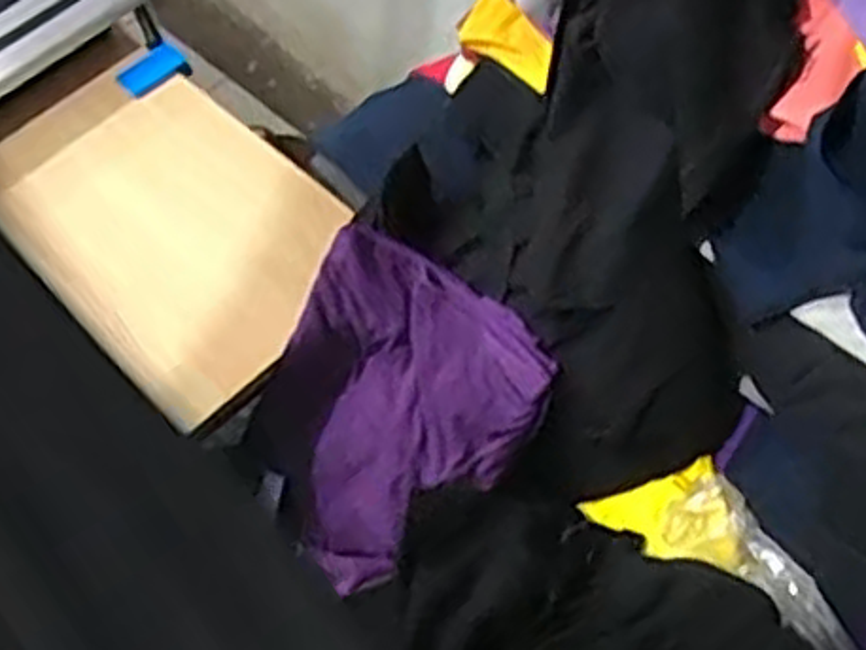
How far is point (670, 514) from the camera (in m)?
0.913
